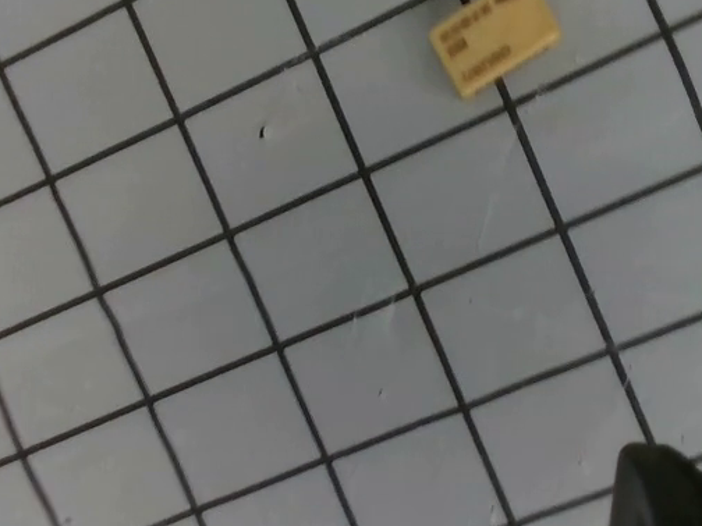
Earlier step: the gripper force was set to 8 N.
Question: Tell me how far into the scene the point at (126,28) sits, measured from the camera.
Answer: Estimated at 295 millimeters.

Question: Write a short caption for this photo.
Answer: Small item on a tiled surface

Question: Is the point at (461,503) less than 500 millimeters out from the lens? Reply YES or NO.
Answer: YES

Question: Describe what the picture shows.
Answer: A pale tiled surface with dark grid lines has a small yellow-orange block with dark printing near the top, and a dark shape pokes in at the bottom right corner.

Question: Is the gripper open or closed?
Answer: It can't be told from this photo, since only a dark shape shows at the bottom right corner.

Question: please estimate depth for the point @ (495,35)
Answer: It's 267 millimeters away.

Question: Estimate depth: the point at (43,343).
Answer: 304 millimeters.

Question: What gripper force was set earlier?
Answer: 8 N

